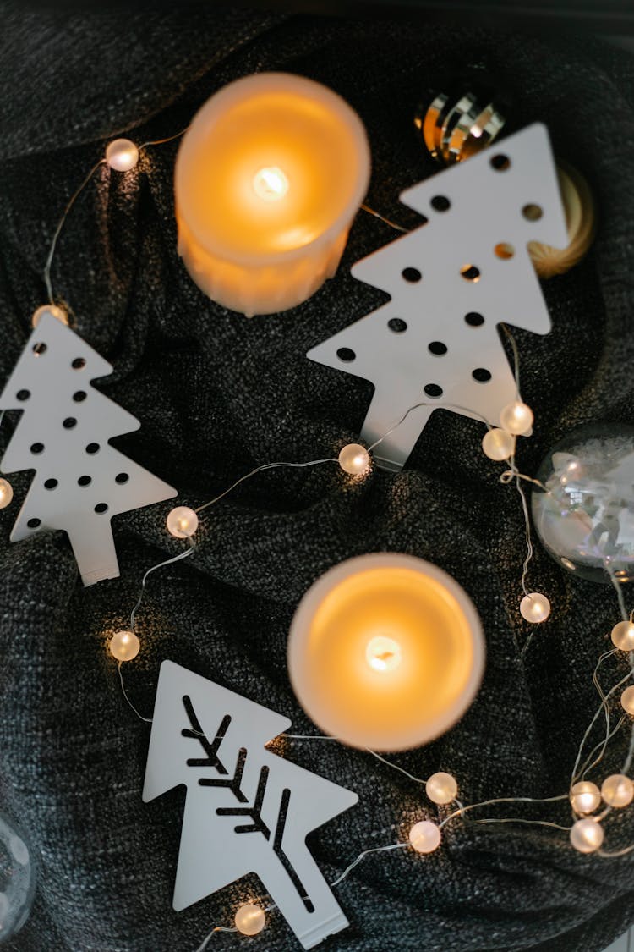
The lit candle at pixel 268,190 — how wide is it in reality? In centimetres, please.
Maybe 6.6 cm.
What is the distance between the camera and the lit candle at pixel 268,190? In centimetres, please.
The camera is 52.7 cm from the lit candle at pixel 268,190.
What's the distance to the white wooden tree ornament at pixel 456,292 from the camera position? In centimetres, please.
It's about 55.7 cm away.
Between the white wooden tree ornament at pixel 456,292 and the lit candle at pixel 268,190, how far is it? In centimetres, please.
About 8.3 cm, straight-line.
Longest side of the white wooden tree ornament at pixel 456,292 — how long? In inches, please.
Probably 5.5 in.
